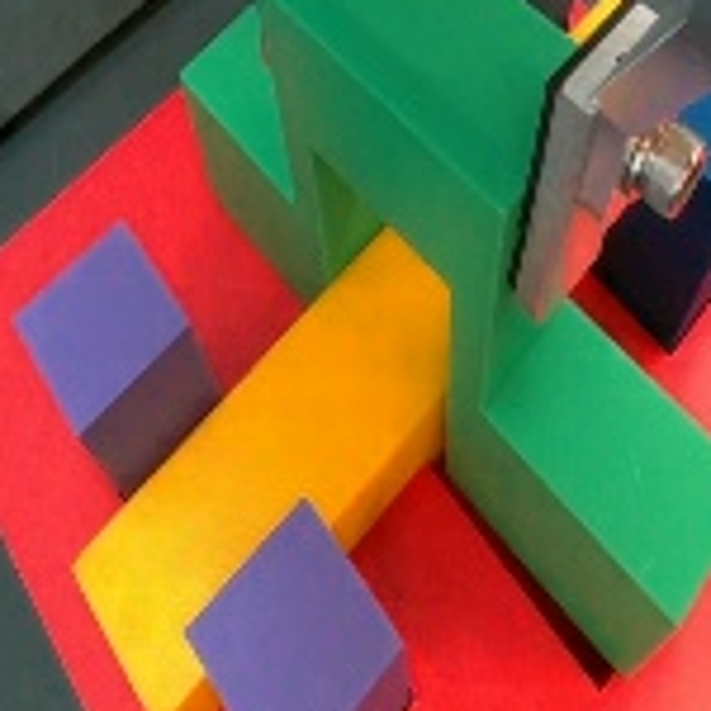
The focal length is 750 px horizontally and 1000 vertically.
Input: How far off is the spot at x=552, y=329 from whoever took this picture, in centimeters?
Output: 18.0cm
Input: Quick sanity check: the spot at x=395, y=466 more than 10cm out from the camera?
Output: Yes
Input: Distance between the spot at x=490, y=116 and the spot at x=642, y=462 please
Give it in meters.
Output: 0.073m
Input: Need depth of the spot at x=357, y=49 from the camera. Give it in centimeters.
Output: 13.7cm
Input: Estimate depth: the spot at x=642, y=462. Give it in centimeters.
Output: 16.5cm
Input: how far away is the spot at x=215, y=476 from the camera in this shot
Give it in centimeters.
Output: 18.2cm
